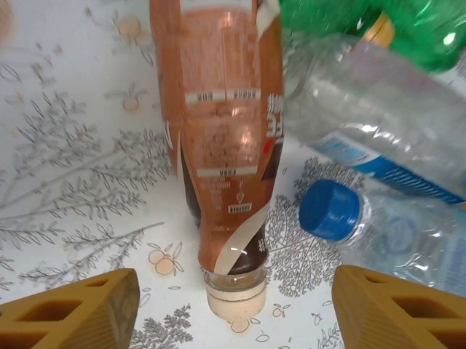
Prompt: How far would my fingertips travel in a straight line to get to the brown-labelled plastic bottle at pixel x=222, y=131? Measure in inches. Round it.
Response: 2 inches

